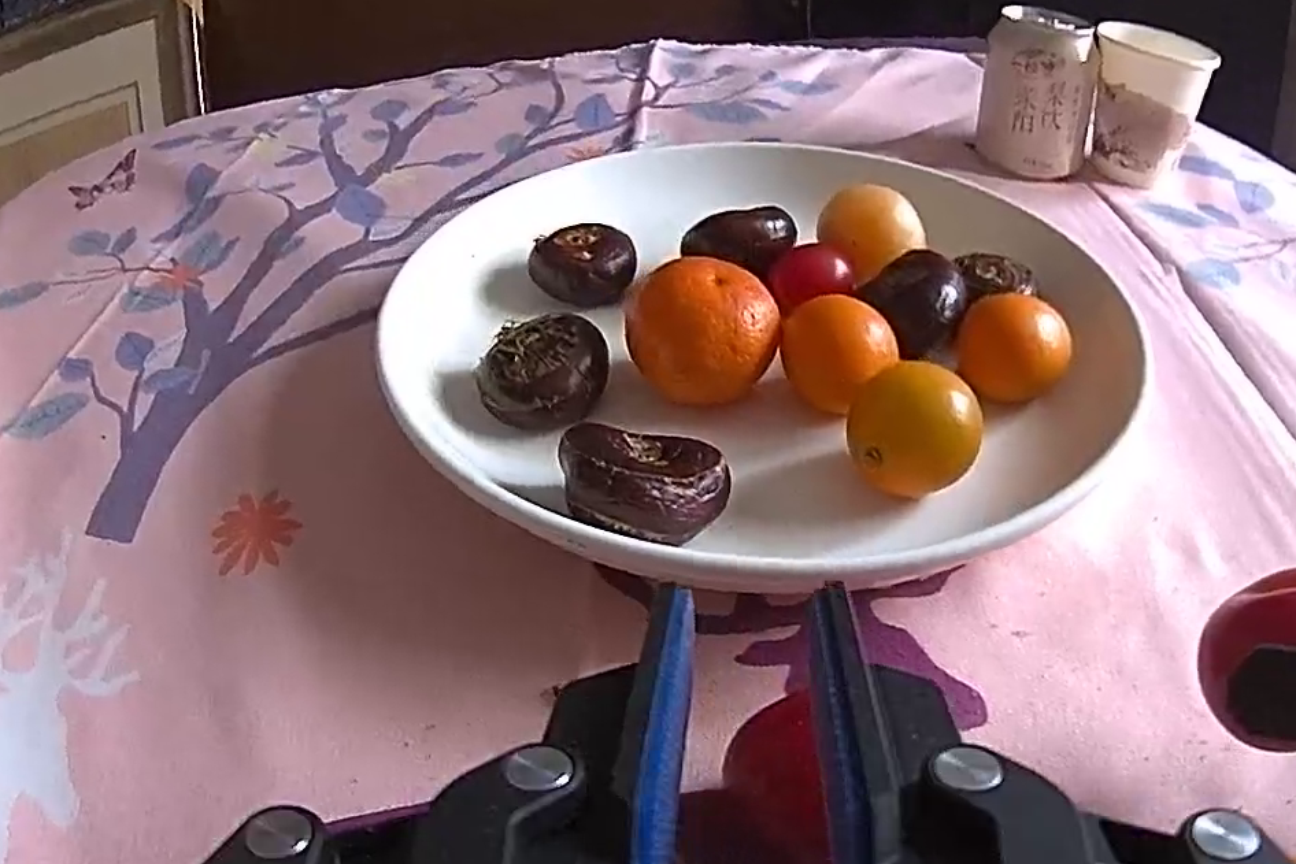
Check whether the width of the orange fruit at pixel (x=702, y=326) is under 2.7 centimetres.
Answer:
no
